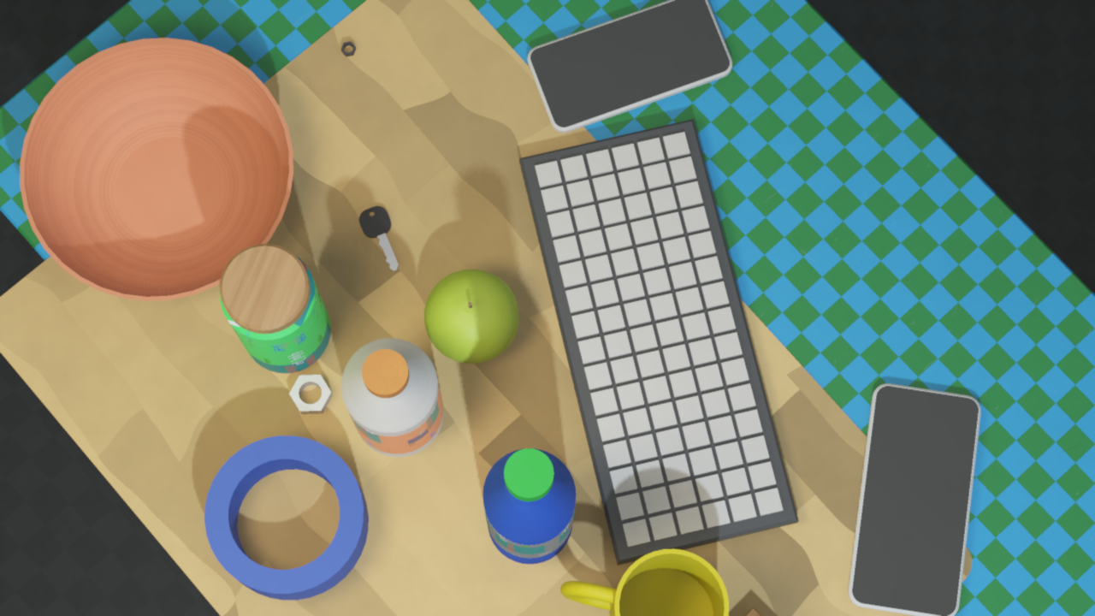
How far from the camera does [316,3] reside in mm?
1661

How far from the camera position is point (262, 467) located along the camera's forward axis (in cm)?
154.8

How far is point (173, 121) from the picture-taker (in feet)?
5.358

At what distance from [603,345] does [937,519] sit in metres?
0.264

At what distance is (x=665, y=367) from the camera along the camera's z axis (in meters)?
1.587

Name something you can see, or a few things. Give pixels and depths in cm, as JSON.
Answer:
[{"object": "phone", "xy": [629, 62], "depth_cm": 164.2}, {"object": "bottle", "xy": [393, 397], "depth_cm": 146.0}]

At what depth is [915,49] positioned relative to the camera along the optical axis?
2.503 m

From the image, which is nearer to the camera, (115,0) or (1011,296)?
(1011,296)

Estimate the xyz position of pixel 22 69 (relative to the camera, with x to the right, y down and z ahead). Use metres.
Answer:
(-0.583, -0.265, 2.493)

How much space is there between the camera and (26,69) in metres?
2.493

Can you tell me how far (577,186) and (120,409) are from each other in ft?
1.190

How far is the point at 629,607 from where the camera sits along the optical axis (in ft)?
5.117

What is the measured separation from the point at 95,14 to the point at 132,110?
922mm

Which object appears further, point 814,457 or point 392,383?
point 814,457

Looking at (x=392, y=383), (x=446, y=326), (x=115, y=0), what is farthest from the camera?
(x=115, y=0)

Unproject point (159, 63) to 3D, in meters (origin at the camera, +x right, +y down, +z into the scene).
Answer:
(-0.278, -0.175, 1.609)

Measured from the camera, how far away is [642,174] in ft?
5.308

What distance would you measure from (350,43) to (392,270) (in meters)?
0.174
